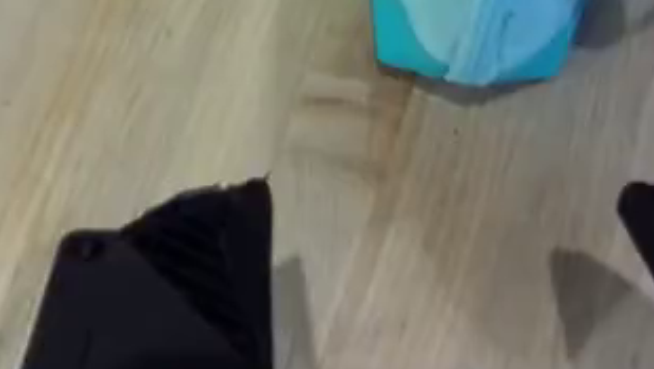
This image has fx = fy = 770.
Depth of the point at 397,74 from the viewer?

33.5 cm

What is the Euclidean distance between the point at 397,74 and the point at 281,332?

12.0 cm

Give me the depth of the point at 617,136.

31.8 cm

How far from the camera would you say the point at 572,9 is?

30.2 cm

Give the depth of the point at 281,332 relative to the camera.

30.9 cm

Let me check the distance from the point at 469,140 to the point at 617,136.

5.8 cm

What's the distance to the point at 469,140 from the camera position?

32.3 cm

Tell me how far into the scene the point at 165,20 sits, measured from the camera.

35.5 cm

